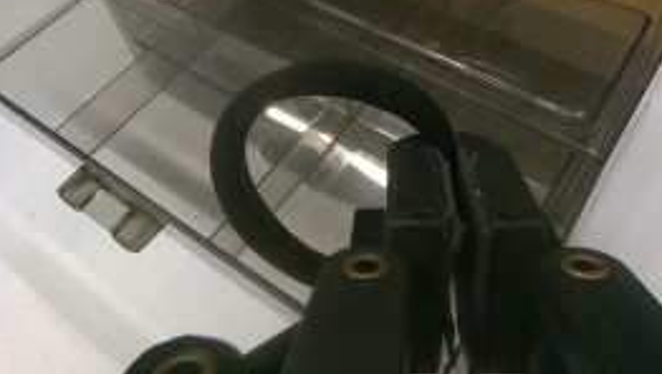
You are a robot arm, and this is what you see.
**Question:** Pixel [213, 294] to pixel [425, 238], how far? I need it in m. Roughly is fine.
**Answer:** 0.18

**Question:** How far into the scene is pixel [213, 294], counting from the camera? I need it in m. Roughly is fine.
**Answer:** 0.24

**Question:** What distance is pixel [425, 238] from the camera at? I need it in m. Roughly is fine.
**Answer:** 0.08

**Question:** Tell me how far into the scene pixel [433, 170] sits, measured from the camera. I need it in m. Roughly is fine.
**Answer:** 0.09

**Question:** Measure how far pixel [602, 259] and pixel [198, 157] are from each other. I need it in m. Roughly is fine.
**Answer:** 0.24

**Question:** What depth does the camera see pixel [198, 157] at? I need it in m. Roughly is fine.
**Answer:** 0.28

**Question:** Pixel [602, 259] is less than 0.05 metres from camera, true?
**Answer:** no

